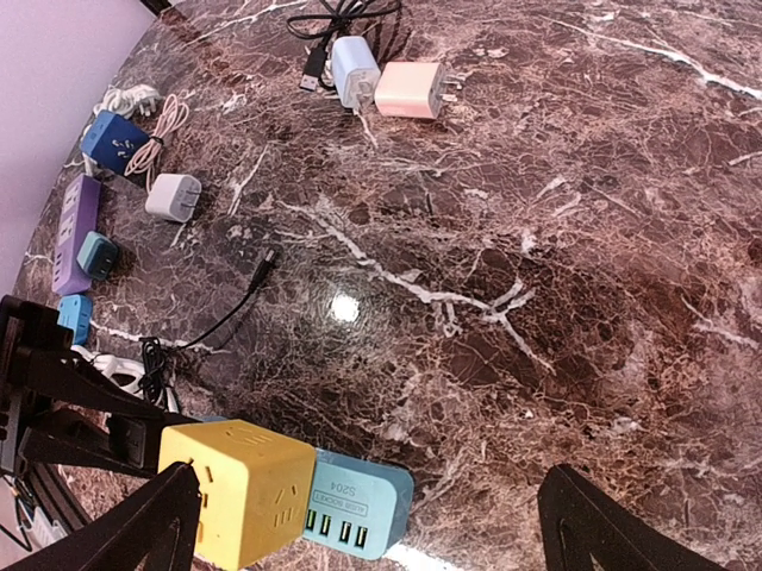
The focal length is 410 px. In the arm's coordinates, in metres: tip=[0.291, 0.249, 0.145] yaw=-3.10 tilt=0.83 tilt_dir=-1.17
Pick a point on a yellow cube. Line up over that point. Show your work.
Yellow cube: pixel (255, 470)
Spot straight below the gripper: (458, 448)
Gap right in the picture ≈ -0.072 m
Gap up in the picture ≈ -0.005 m
Picture right, in the arm's axes = (cos(yaw), sin(yaw)) = (cos(-3.10), sin(-3.10)) = (-0.999, -0.042)
Picture up, in the arm's axes = (-sin(yaw), cos(yaw)) = (0.042, -0.999)
Move = gap right * picture right + gap up * picture up = -0.072 * (-0.999, -0.042) + (-0.005) * (0.042, -0.999) = (0.072, 0.008) m
Goal = tip + move = (0.291, 0.249) + (0.072, 0.008) = (0.363, 0.257) m
Length of the move = sqrt(0.072^2 + 0.008^2) = 0.072 m
Lined up before moving (within 0.02 m)? 0.072 >= 0.02, so no
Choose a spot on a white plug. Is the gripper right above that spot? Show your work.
White plug: pixel (175, 193)
Spot straight below the gripper: (458, 448)
Gap right in the picture ≈ -0.226 m
Gap up in the picture ≈ 0.202 m
Picture right, in the arm's axes = (cos(yaw), sin(yaw)) = (cos(-3.10), sin(-3.10)) = (-0.999, -0.042)
Picture up, in the arm's axes = (-sin(yaw), cos(yaw)) = (0.042, -0.999)
Move = gap right * picture right + gap up * picture up = -0.226 * (-0.999, -0.042) + 0.202 * (0.042, -0.999) = (0.234, -0.192) m
Goal = tip + move = (0.291, 0.249) + (0.234, -0.192) = (0.525, 0.057) m
Length of the move = sqrt(0.234^2 + (-0.192)^2) = 0.303 m
Lined up (within 0.02 m)? 0.303 >= 0.02, so no
